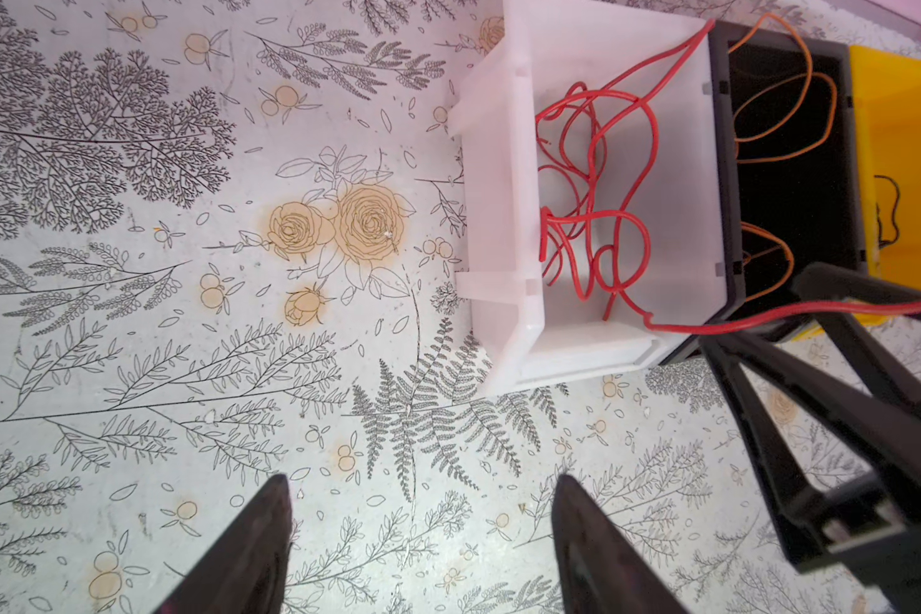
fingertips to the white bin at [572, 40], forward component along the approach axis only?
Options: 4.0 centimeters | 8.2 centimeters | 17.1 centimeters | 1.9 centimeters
17.1 centimeters
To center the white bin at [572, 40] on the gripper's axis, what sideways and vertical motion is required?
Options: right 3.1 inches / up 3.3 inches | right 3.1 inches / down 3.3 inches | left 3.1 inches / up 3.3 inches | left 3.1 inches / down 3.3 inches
right 3.1 inches / up 3.3 inches
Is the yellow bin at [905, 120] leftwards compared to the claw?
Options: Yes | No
No
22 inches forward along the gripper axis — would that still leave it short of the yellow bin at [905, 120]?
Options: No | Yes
No
